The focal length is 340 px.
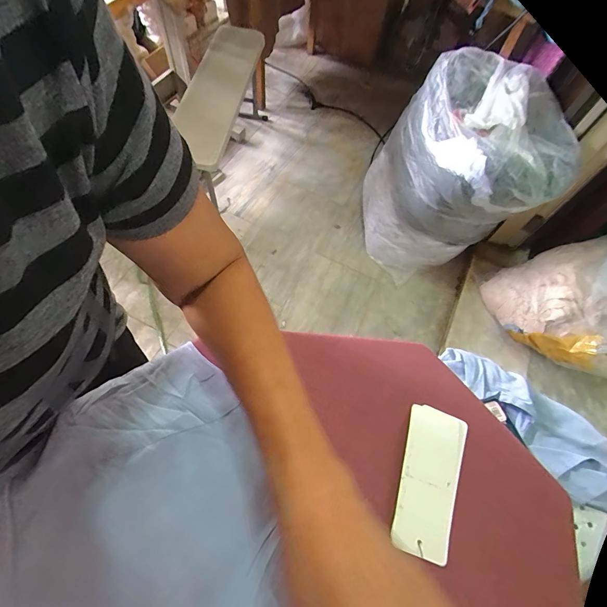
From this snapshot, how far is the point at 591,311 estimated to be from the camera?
3.318 feet

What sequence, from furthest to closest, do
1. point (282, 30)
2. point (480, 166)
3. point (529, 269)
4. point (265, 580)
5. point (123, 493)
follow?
point (282, 30)
point (529, 269)
point (480, 166)
point (123, 493)
point (265, 580)

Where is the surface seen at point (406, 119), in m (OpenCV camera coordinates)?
(0.353, -0.630, 1.164)

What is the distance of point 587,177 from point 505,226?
0.32m

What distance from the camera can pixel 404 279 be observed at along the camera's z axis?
1463mm

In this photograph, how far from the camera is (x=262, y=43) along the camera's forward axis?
1.39 meters

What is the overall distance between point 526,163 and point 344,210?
757 mm

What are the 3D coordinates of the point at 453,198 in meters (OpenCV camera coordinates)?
(0.469, -0.331, 1.064)

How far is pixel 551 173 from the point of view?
3.440ft

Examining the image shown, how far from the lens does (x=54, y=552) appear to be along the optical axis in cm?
25.6

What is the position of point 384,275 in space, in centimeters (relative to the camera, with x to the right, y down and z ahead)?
(33.2, -11.6, 139.3)

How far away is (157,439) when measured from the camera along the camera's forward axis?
0.30 metres

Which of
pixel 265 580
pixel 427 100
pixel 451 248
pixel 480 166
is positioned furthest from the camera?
pixel 451 248

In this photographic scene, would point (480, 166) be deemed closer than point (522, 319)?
Yes

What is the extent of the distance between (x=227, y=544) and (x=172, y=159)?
28.1 centimetres

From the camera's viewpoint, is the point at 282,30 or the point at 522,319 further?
the point at 282,30

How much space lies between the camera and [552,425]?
0.56 meters

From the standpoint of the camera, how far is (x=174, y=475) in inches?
11.33

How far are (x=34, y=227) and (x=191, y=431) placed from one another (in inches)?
8.62

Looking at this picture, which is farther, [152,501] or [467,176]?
[467,176]

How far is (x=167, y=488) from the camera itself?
0.929 ft

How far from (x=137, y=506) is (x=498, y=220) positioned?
129.5cm

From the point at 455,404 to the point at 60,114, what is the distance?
0.36m
